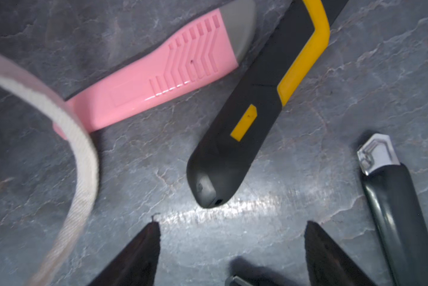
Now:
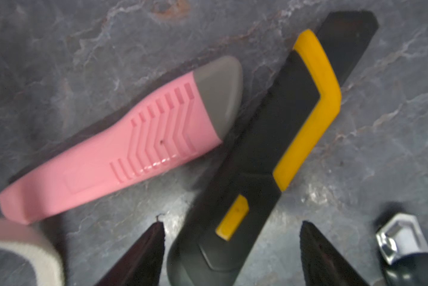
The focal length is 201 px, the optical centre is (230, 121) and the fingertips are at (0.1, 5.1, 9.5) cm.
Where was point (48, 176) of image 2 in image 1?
[97, 92]
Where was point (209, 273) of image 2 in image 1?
[221, 168]
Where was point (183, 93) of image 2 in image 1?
[211, 23]
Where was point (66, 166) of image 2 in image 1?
[113, 84]
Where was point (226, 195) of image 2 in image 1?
[240, 106]
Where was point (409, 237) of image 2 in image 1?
[383, 152]
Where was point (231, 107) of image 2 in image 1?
[247, 38]
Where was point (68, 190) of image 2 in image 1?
[113, 104]
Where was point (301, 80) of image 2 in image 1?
[301, 17]
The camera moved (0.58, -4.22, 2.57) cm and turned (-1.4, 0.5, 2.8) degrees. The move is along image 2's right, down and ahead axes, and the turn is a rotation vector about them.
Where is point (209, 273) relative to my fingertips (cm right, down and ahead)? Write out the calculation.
Match in image 1: (221, 168)
Lens distortion: small
With the camera's turn undone = (221, 168) rotated by (1.4, -0.5, -2.8) degrees = (221, 163)
Disparity in y = 163 - 273 = -110 px
Pixels from centre = 163 - 121 = 42 px
Depth = (focal length * move down - pixels from centre * move ahead) / disparity = (201 * (-4.22) - 42 * 2.57) / (-110) = (-848.22 - 107.94) / (-110) = -956.16 / (-110) = 8.7 cm
Right of the camera ~ -0.9 cm
Down from the camera ~ 6.1 cm
From the fingertips = (right, down, depth) - fingertips = (-0.9, 6.1, 8.7) - (0.1, 5.1, 9.5) = (-1.0, 1.0, -0.8) cm
Between the fingers? yes
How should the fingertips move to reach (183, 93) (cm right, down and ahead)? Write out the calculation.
Match in image 1: (211, 23)
Lens distortion: small, but non-square pixels can throw off triangulation
Depth by eye ~ 8.6 cm
Right of the camera = (x - centre x) * depth / focal length = (183 - 230) * 8.6 / 201 = -2.0 cm
Down from the camera = (y - centre y) * depth / focal length = (93 - 121) * 8.6 / 201 = -1.2 cm
From the fingertips = (right, down, depth) - fingertips = (-2.0, -1.2, 8.6) - (0.1, 5.1, 9.5) = (-2.1, -6.3, -0.9) cm
Between the fingers? no
